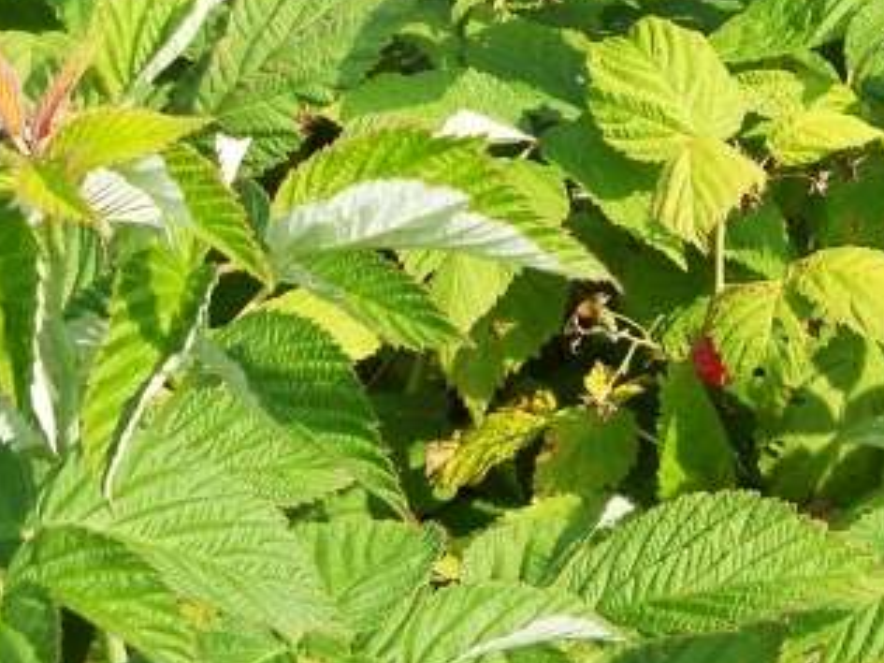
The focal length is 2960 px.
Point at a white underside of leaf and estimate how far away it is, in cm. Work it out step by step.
Position in the image: (402, 226)
Edges: (270, 220), (565, 265)
Span in pixels = sqrt((565 - 270)**2 + (265 - 220)**2) = 298 px
Actual span ~ 8.3 cm
Distance from the camera = focal length * actual span / span in pixels = 2960 * 8.3 / 298 = 82.4 cm
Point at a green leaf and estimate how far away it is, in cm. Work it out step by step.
Position in the image: (717, 566)
Edges: (559, 571), (874, 563)
Span in pixels = sqrt((874 - 559)**2 + (571 - 563)**2) = 315 px
Actual span ~ 9.2 cm
Distance from the camera = focal length * actual span / span in pixels = 2960 * 9.2 / 315 = 86.5 cm
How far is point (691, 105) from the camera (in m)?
1.022
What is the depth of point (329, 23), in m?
1.024
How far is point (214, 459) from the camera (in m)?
0.831
